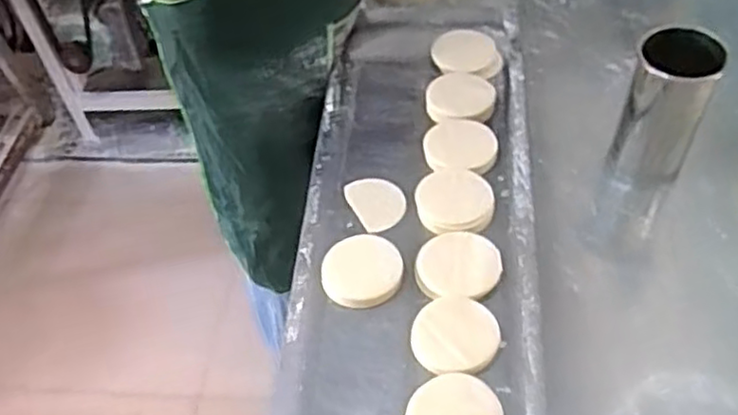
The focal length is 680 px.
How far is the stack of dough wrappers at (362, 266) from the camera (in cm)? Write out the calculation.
Edge pixels: (320, 271), (404, 271)
Physical size ≈ 9.1 cm
Apparent size = 404 − 320 = 84 px
Depth = focal length × physical size / apparent size = 680 × 9.1 / 84 = 73.7 cm
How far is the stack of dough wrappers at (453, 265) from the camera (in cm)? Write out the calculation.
Edge pixels: (414, 266), (503, 265)
Physical size ≈ 9.5 cm
Apparent size = √((503 − 414)² + (266 − 265)²) = 89 px
Depth = focal length × physical size / apparent size = 680 × 9.5 / 89 = 72.6 cm
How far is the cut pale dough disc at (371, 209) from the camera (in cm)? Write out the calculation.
Edge pixels: (345, 201), (406, 201)
Physical size ≈ 7.3 cm
Apparent size = 406 − 345 = 61 px
Depth = focal length × physical size / apparent size = 680 × 7.3 / 61 = 81.4 cm
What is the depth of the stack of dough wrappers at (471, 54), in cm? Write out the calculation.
Edge pixels: (430, 50), (503, 60)
Physical size ≈ 10.1 cm
Apparent size = √((503 − 430)² + (60 − 50)²) = 74 px
Depth = focal length × physical size / apparent size = 680 × 10.1 / 74 = 92.8 cm
